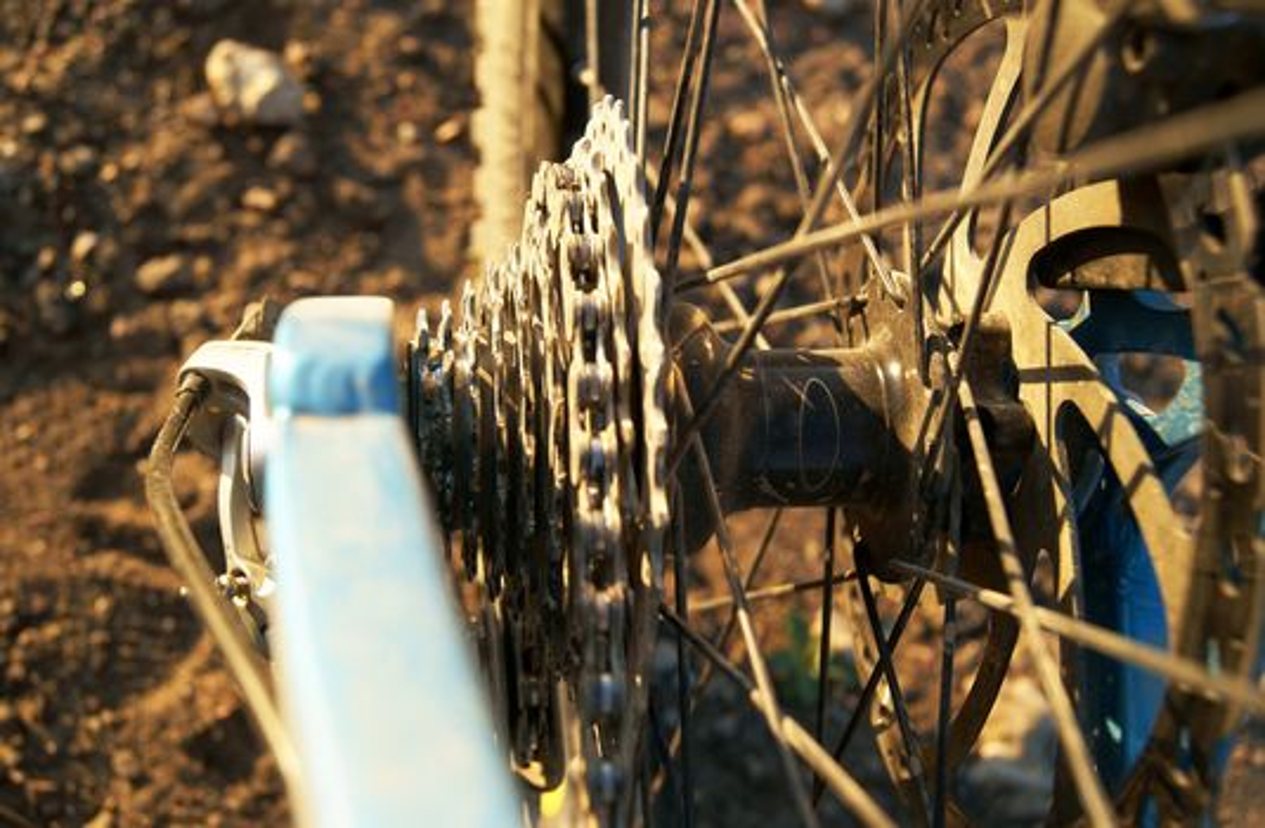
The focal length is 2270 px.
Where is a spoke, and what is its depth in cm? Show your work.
Pixel: (729, 621)
Edges: (656, 788), (779, 509)
Apparent size = sqrt((779 - 656)^2 + (788 - 509)^2) = 305 px
Actual size: about 6.5 cm
Depth = focal length * actual size / apparent size = 2270 * 6.5 / 305 = 48.4 cm
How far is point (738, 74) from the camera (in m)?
0.653
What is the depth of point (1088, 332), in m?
0.368
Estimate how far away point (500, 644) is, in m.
0.381
